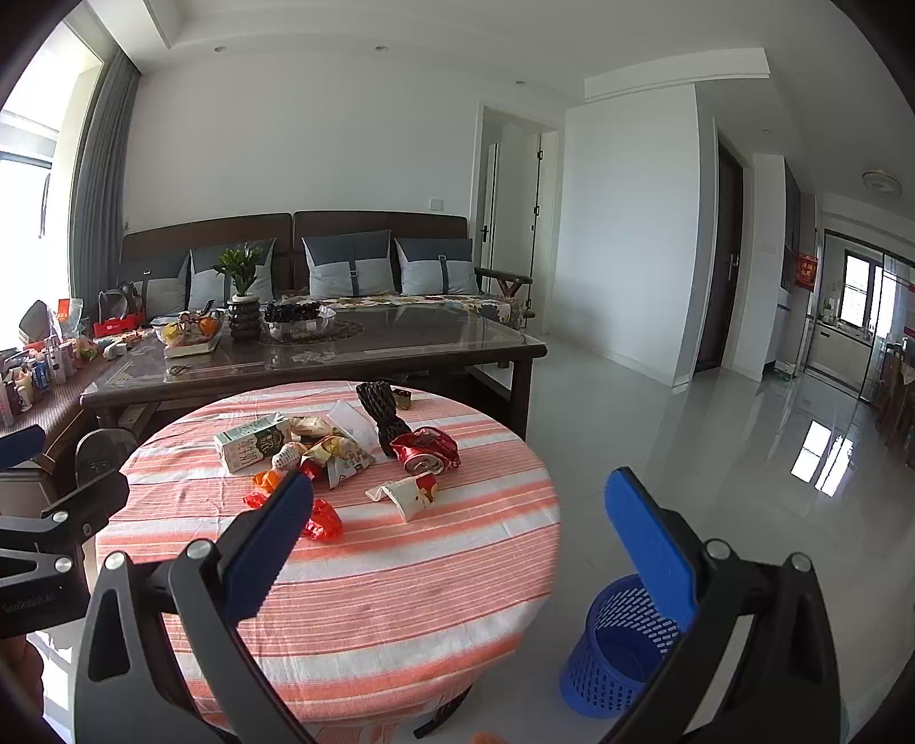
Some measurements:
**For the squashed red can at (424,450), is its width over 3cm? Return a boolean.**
True

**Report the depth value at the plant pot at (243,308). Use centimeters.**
88.4cm

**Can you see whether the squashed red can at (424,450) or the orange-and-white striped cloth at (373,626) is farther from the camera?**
The squashed red can

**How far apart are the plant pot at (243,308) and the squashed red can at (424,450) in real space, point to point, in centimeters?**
79.1cm

